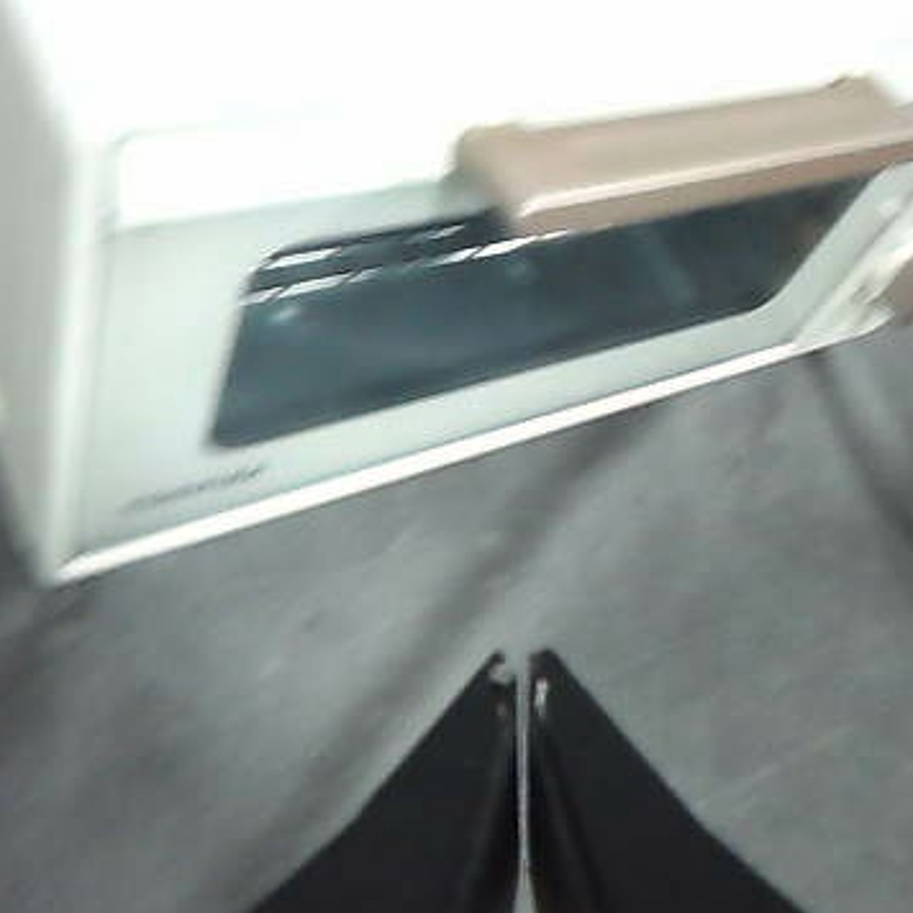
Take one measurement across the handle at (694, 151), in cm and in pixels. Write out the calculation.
Physical size ≈ 2.4 cm
Edge pixels: (689, 112), (701, 206)
Apparent size = √((701 - 689)² + (206 - 112)²) = 95 px
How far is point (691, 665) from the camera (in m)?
0.424
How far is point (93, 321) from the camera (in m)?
0.247
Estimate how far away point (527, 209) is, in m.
0.242
